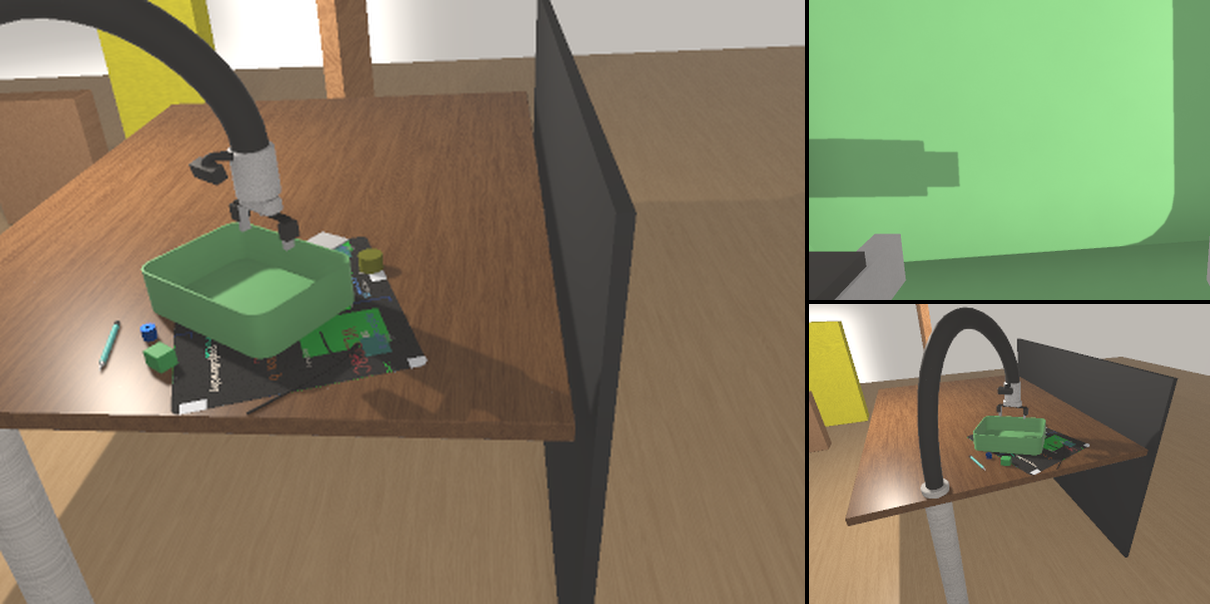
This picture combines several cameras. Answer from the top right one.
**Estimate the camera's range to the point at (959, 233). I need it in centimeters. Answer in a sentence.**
The camera is 24.3 cm from the point at (959, 233).

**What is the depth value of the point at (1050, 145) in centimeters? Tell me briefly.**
Maybe 22.1 cm.

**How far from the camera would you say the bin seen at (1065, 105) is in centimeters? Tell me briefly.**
Maybe 21.4 cm.

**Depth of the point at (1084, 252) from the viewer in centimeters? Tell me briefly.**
About 23.2 cm.

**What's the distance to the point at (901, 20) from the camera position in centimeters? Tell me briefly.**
Estimated at 21.4 cm.

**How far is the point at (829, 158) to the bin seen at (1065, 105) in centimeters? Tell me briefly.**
Looks like 12.6 cm.

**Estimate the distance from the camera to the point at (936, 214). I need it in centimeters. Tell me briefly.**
24.1 cm or so.

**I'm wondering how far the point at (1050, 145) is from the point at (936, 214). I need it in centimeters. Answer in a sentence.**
My estimate is 7.4 cm.

